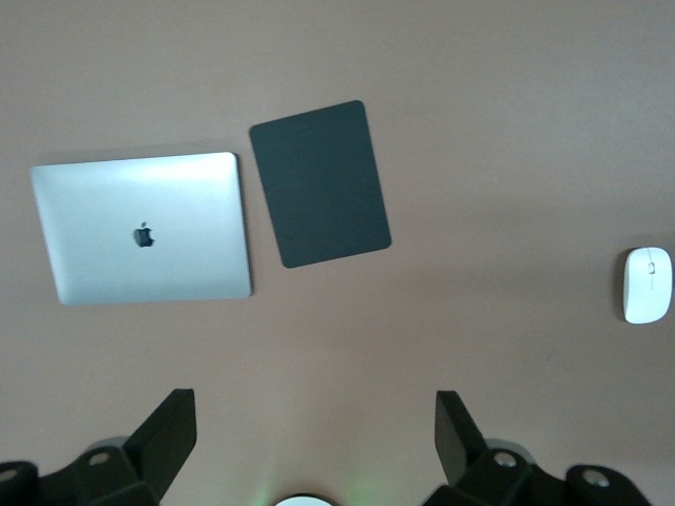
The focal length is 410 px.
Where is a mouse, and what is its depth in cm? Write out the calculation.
Position in the image: (648, 276)
Endpoints: (648, 247), (648, 323)
Size in pixels = 323 - 247 = 76 px
Physical size ~ 11.2 cm
Distance from the camera = focal length * physical size / size in pixels = 410 * 11.2 / 76 = 60.4 cm
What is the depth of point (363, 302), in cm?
61.2
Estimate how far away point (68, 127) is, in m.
0.58
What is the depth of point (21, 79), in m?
0.57
